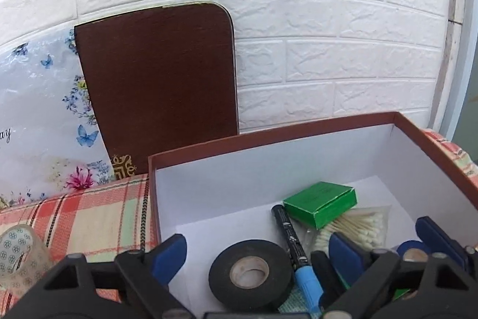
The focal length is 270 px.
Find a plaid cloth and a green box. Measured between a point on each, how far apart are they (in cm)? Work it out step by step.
Plaid cloth: pixel (99, 222), depth ≈ 31.0 cm
Green box: pixel (317, 205), depth ≈ 27.5 cm
Offset in the image plane ≈ 26.8 cm
Depth offset = 31.0 - 27.5 = 3.5 cm
Straight-line distance = √(offset in the image plane² + depth offset²) = √(26.8² + 3.5²) = 27.0 cm
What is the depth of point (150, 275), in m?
0.08
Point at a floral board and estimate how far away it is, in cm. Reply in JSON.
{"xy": [37, 141], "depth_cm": 30.8}
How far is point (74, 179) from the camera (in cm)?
36.3
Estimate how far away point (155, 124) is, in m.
0.36
